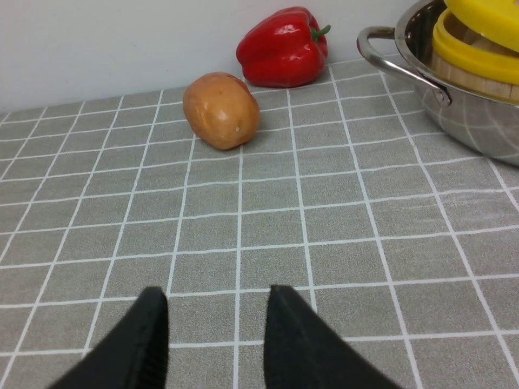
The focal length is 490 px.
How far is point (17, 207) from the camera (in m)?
0.432
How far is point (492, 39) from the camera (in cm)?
29.6
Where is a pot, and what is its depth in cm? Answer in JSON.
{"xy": [480, 125], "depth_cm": 33.3}
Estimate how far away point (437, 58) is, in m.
0.359
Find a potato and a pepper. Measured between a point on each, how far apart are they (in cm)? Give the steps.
Potato: pixel (221, 110), depth ≈ 40.5 cm
Pepper: pixel (283, 47), depth ≈ 47.2 cm
Difference in the image plane ≈ 9.5 cm
Depth difference = 47.2 − 40.5 = 6.7 cm
Distance = √(difference in the image plane² + depth difference²) = √(9.5² + 6.7²) = 11.6 cm
